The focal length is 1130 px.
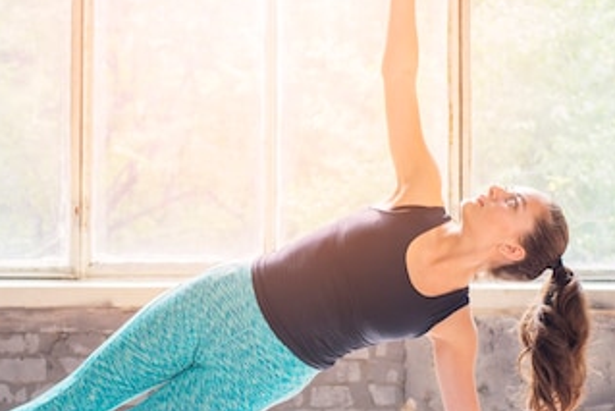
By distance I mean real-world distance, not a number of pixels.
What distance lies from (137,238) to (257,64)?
807 millimetres

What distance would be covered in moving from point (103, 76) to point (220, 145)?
1.72ft

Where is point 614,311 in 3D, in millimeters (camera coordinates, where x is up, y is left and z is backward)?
(-387, -1118, -4175)

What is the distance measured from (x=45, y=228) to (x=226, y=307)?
1.81 meters

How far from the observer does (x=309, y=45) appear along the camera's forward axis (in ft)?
14.3

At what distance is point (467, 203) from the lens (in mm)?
2745

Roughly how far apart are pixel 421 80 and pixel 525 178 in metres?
0.55

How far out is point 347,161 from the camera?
14.2ft

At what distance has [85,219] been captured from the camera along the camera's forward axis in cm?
429

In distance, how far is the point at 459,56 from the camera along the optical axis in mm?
4372

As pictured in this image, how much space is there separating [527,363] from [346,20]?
1.94 meters

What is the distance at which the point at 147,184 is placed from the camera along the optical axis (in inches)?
170

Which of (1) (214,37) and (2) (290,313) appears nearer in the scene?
(2) (290,313)

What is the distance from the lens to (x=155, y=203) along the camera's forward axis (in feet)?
14.2

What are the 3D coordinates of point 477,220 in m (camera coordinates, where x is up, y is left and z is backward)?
(-0.04, -0.40, -2.71)

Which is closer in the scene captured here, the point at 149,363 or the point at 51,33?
the point at 149,363

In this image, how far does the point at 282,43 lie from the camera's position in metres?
4.35

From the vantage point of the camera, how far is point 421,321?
8.94 ft

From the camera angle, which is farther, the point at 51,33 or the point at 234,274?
the point at 51,33

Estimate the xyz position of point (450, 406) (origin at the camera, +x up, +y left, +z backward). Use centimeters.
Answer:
(-48, -34, -273)

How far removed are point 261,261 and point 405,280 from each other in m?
0.38
